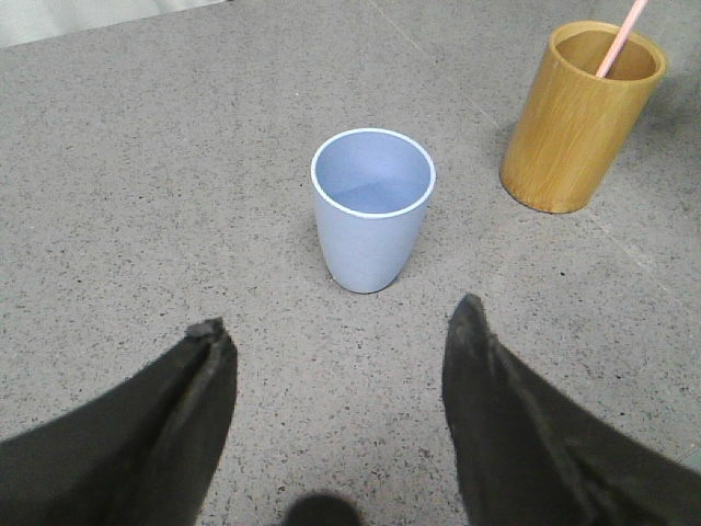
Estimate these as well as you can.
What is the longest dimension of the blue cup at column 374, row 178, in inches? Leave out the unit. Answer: 4.4
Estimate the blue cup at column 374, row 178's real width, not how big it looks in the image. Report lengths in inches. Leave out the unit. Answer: 2.8
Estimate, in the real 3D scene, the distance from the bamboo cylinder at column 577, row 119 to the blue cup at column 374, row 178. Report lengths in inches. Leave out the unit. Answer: 6.0
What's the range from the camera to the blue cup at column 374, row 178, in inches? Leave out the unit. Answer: 15.0
